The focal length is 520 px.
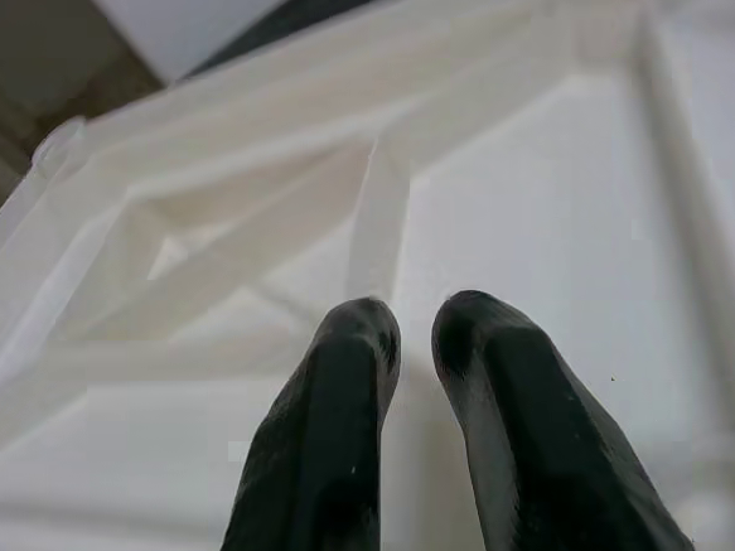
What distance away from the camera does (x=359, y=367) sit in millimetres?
71

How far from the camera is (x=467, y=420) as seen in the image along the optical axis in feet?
0.274

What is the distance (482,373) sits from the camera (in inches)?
2.85

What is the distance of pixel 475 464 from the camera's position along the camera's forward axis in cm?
7.8

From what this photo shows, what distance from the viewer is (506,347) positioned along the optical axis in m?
0.073

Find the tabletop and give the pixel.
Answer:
(382, 203)
